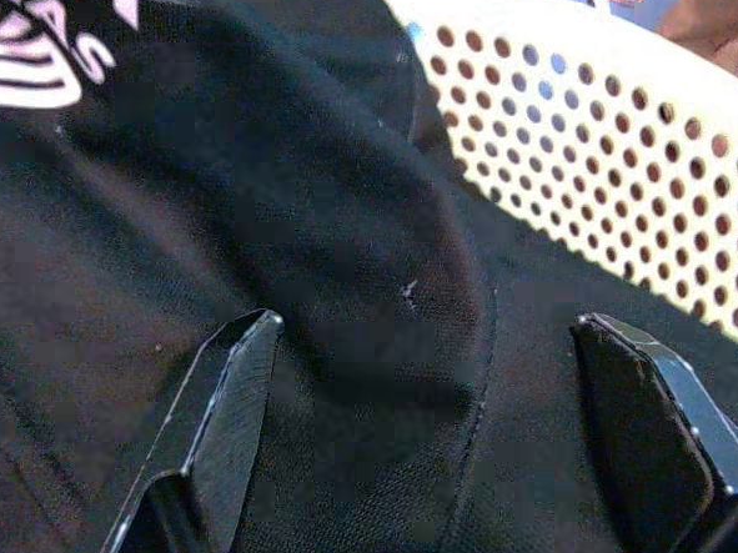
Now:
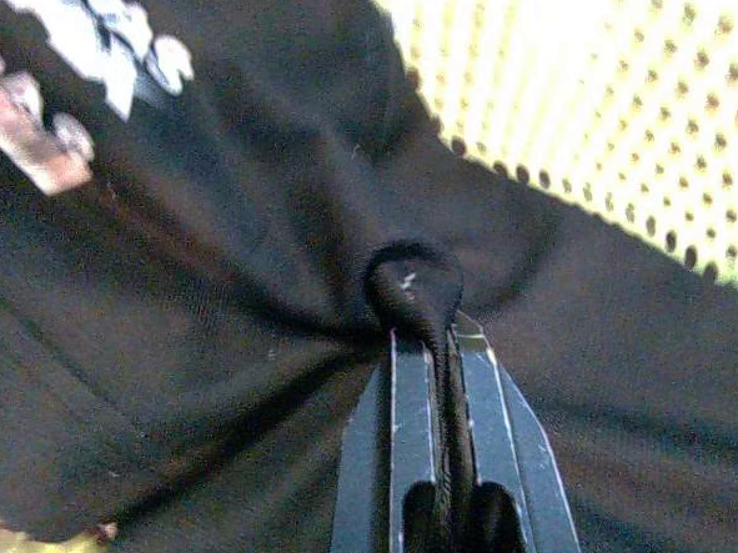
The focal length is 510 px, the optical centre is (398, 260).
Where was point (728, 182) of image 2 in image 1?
[684, 260]
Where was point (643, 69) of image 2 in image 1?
[625, 153]
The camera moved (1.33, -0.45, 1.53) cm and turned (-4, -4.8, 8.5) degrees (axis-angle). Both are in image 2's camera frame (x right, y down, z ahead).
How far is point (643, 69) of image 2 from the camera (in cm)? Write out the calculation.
In image 1: (625, 153)
Lens distortion: small
Without the rotation = (625, 153) rotated by (4, 4.8, -8.5) degrees = (661, 72)
Disparity in x = 661 − 643 = 18 px
Pixels from centre = 661 − 398 = 263 px
Depth = (focal length × move right − pixels from centre × move ahead) / disparity = (510 × 1.33 − 263 × 1.53) / 18 = (678.3 − 402.39) / 18 = 275.91 / 18 = 15.3 cm
